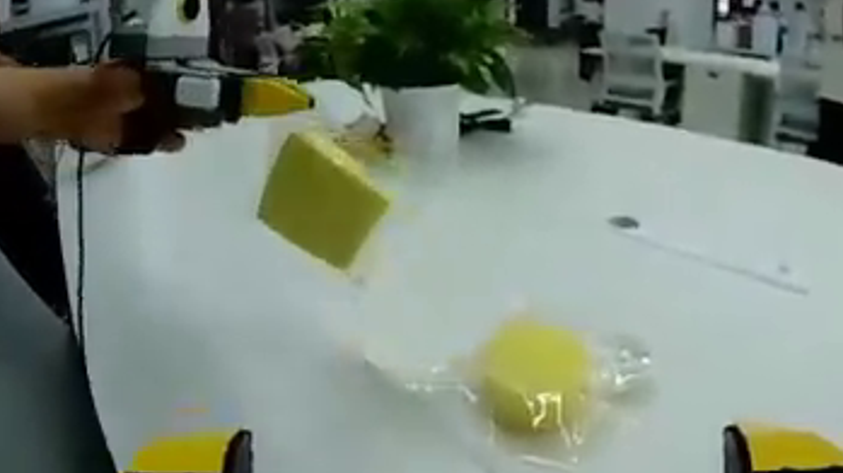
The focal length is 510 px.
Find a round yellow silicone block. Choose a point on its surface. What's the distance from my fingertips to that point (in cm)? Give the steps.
Where the fingertips would meet: pixel (528, 420), depth ≈ 12.8 cm
Round yellow silicone block: pixel (532, 365), depth ≈ 32.9 cm
Ahead = object depth - fingertip depth = 32.9 - 12.8 = 20.1 cm
Right of the fingertips ≈ 2.0 cm
Down from the fingertips ≈ 4.7 cm
Straight-line distance = √(ahead² + right² + down²) = √(20.1² + 2.0² + 4.7²) = 20.7 cm
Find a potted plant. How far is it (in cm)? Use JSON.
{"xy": [423, 39], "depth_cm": 81.7}
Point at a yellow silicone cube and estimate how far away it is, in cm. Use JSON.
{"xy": [322, 201], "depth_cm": 32.1}
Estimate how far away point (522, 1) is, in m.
5.168
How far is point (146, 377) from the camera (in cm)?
34.8
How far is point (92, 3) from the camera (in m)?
1.582
